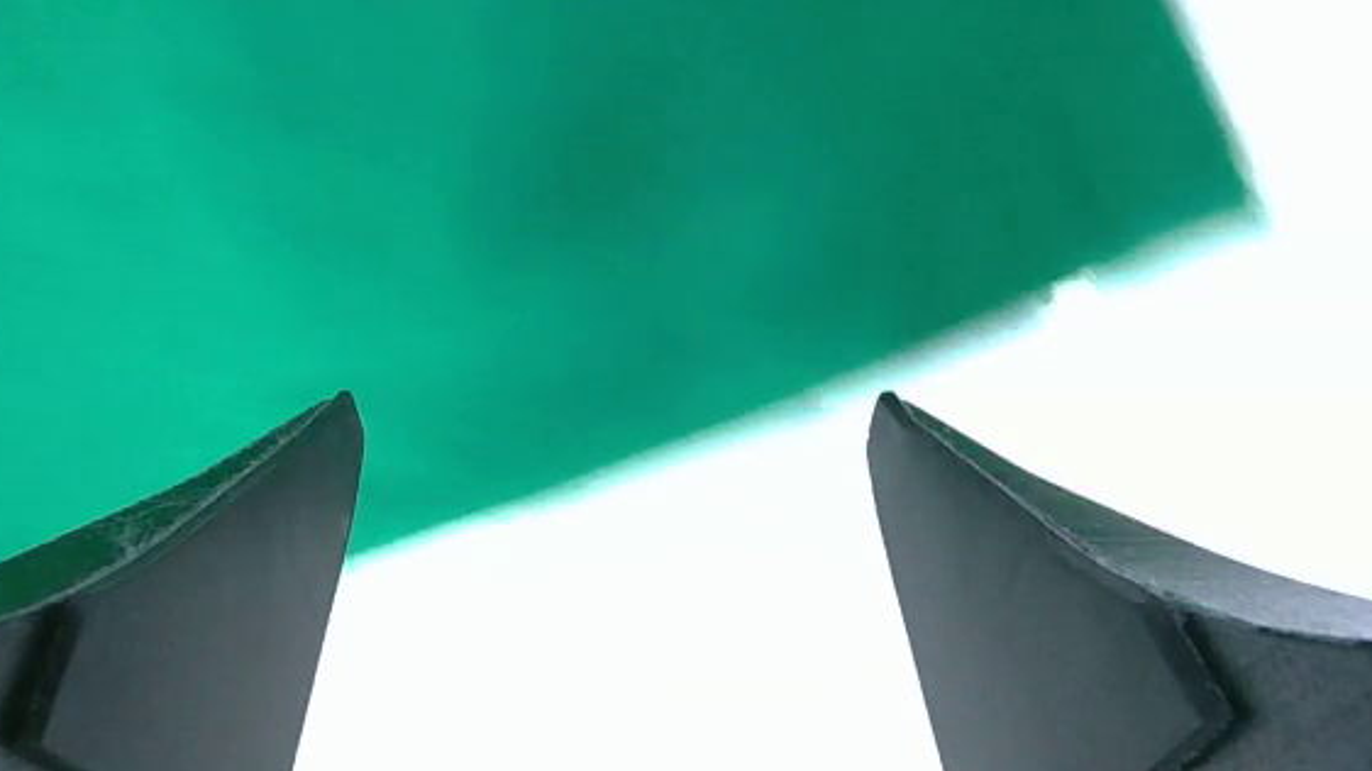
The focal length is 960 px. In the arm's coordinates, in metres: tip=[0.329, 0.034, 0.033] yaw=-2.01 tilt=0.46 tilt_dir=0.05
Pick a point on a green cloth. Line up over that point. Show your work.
Green cloth: pixel (560, 81)
Spot straight below the gripper: (641, 351)
Gap right in the picture ≈ -0.012 m
Gap up in the picture ≈ 0.049 m
Picture right, in the arm's axes = (cos(yaw), sin(yaw)) = (cos(-2.01), sin(-2.01)) = (-0.425, -0.905)
Picture up, in the arm's axes = (-sin(yaw), cos(yaw)) = (0.905, -0.425)
Move = gap right * picture right + gap up * picture up = -0.012 * (-0.425, -0.905) + 0.049 * (0.905, -0.425) = (0.049, -0.010) m
New position = tip + move = (0.329, 0.034) + (0.049, -0.010) = (0.378, 0.024) m
Length of the move = sqrt(0.049^2 + (-0.010)^2) = 0.050 m
Lined up before moving (within 0.02 m)? 0.050 >= 0.02, so no
